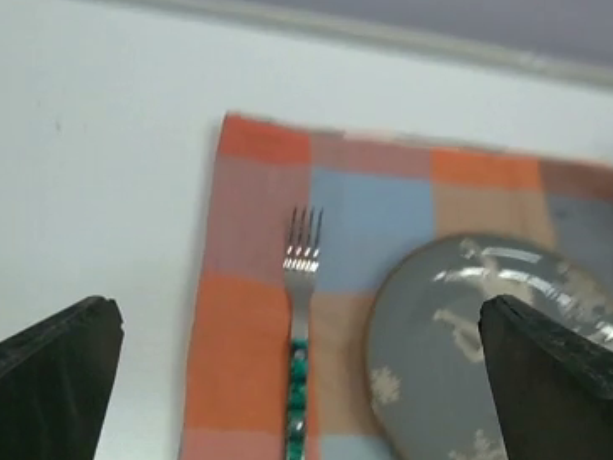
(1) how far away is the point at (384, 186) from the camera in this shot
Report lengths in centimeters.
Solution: 53.2 cm.
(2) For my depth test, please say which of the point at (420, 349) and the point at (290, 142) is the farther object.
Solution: The point at (290, 142).
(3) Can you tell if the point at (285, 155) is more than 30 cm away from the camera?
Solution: Yes.
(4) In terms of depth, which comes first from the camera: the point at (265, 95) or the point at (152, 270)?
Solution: The point at (152, 270).
